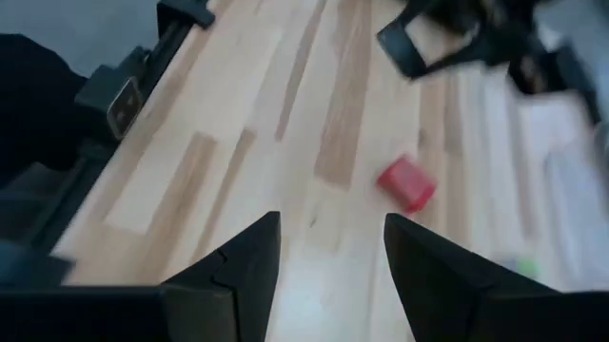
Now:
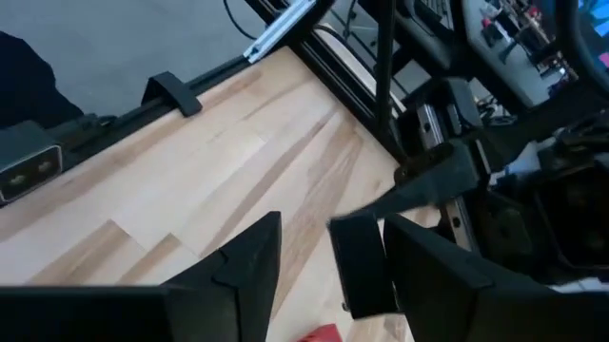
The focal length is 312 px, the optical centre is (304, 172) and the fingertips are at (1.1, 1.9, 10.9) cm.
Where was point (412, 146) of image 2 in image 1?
out of view
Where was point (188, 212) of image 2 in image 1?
[250, 107]
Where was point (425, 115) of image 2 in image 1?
out of view
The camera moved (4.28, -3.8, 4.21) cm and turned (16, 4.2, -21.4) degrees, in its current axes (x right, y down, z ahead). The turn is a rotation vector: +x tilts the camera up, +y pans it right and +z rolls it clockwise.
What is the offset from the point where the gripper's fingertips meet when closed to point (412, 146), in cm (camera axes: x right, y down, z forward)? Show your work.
Same point in image 1: out of view, so can't triangulate
Depth ~ 20.6 cm
Right of the camera = (x - centre x) * depth / focal length = (412 - 304) * 20.6 / 312 = 7.1 cm
Down from the camera = (y - centre y) * depth / focal length = (146 - 172) * 20.6 / 312 = -1.7 cm
From the fingertips = (right, down, depth) - fingertips = (7.1, -1.7, 20.6) - (1.1, 1.9, 10.9) = (6.0, -3.6, 9.7) cm
Between the fingers? no
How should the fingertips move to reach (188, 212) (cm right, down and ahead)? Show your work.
Same point in image 1: (250, 107)
Lens distortion: small
Without the rotation = (250, 107) rotated by (-16, -4.2, 21.4) degrees = (240, 174)
Shift in x = 240 - 188 = 52 px
Pixels from centre = 240 - 304 = -64 px
Depth = (focal length * move right - pixels from centre * move ahead) / shift = (312 * 4.28 - (-64) * 4.21) / 52 = (1335.36 - (-269.44)) / 52 = 1604.8 / 52 = 30.9 cm
Right of the camera = (x - centre x) * depth / focal length = (188 - 304) * 30.9 / 312 = -11.5 cm
Down from the camera = (y - centre y) * depth / focal length = (212 - 172) * 30.9 / 312 = 4.0 cm
From the fingertips = (right, down, depth) - fingertips = (-11.5, 4.0, 30.9) - (1.1, 1.9, 10.9) = (-12.6, 2.1, 20.0) cm
Between the fingers? no
